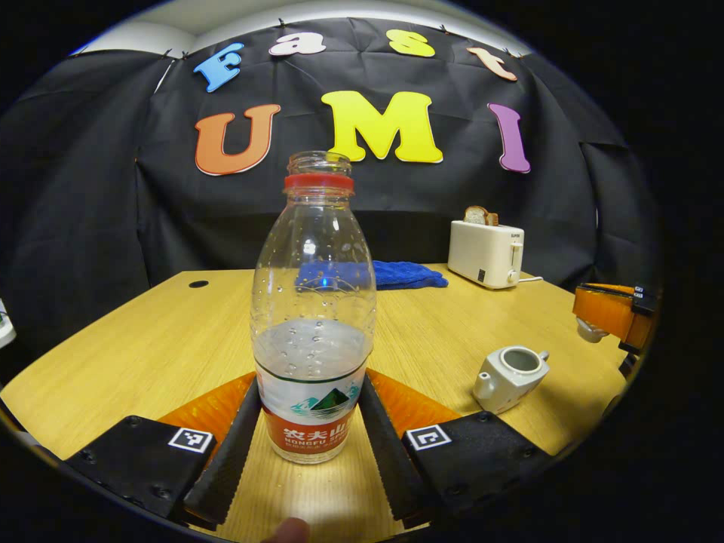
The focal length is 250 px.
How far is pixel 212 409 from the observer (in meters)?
0.08

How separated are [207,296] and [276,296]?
451 millimetres

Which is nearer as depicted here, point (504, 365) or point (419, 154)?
point (504, 365)

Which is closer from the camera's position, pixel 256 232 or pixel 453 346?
pixel 453 346

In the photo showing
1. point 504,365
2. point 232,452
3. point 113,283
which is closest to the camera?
point 232,452

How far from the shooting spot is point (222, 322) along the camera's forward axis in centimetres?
33.3

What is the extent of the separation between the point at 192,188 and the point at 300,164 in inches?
28.50

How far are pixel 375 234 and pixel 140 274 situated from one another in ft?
2.64

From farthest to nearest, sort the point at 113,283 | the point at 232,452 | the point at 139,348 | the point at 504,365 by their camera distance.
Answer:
1. the point at 113,283
2. the point at 139,348
3. the point at 504,365
4. the point at 232,452

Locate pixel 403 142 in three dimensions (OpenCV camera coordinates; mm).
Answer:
(144, -429, 615)

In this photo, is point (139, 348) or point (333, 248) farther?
point (139, 348)

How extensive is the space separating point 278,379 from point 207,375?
7.53 inches

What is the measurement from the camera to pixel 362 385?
0.12 metres

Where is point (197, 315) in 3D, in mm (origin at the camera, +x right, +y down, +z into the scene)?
(-286, 89, 345)

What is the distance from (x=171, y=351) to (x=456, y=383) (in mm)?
358

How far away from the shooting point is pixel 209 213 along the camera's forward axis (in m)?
0.60

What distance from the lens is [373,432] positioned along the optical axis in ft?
0.30

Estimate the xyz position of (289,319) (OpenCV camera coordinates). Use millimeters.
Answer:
(-28, 21, 89)

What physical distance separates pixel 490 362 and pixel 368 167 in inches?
24.36

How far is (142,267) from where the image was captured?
57.2 cm

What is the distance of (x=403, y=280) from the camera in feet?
1.65

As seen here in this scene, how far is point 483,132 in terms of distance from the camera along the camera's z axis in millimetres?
606

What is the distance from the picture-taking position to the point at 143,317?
11.80 inches
